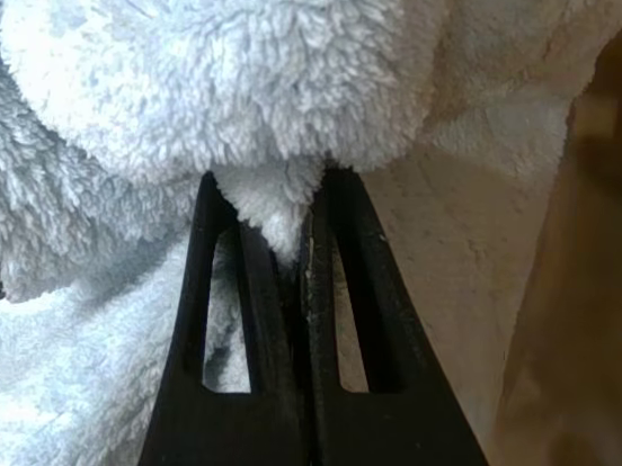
Q1. Tell me which of pixel (545, 428) and pixel (125, 281) is more distant from the lens.
A: pixel (125, 281) B: pixel (545, 428)
A1. B

Q2. What's the 3D distance pixel (59, 358) to pixel (125, 281)? (in m)
A2. 0.017 m.

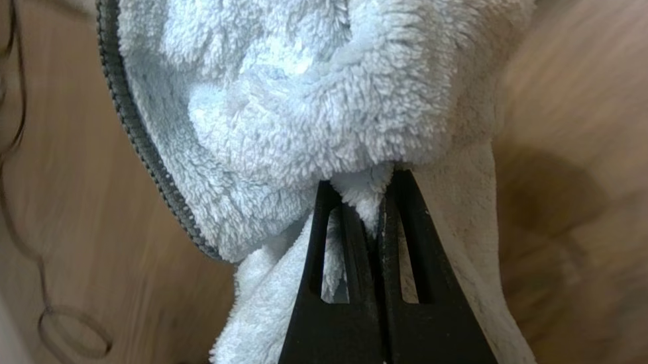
Q3. Tell me which of pixel (82, 168) and pixel (629, 171) is more distant from the lens.
A: pixel (629, 171) B: pixel (82, 168)
A3. B

Q4. What's the 3D distance pixel (82, 168) to pixel (187, 83)?
A: 1.867 m B: 0.772 m C: 2.903 m D: 1.201 m
A4. B

